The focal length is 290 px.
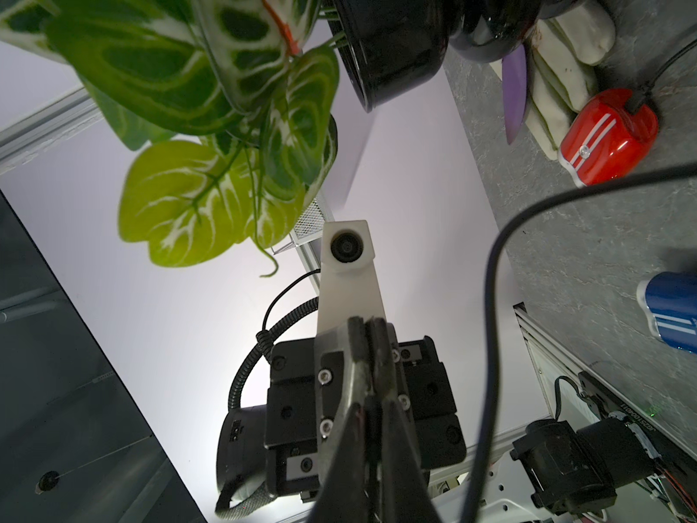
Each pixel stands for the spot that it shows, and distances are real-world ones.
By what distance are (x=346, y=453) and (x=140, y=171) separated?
98 millimetres

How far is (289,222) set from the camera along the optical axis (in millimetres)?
141

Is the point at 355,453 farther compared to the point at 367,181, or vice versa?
the point at 367,181

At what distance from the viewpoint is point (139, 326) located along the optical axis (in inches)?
28.65

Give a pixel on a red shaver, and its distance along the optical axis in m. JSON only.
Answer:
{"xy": [605, 136], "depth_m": 0.193}

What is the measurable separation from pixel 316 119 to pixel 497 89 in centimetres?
37.7

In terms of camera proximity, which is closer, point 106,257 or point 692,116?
point 692,116

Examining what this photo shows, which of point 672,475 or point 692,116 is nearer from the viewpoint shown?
point 692,116

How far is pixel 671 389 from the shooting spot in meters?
0.27

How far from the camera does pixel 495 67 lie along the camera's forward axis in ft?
1.10

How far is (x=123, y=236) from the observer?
0.10 metres

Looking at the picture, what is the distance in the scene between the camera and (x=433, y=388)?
167mm

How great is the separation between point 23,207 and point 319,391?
894 millimetres

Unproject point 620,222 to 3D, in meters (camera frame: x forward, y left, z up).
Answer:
(0.247, -0.248, 0.033)

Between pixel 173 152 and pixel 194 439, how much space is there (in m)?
0.88

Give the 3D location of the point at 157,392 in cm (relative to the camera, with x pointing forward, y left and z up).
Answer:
(76.3, 46.4, -29.9)

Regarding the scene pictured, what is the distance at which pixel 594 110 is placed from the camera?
19.7 centimetres

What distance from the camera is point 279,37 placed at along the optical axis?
0.10 metres
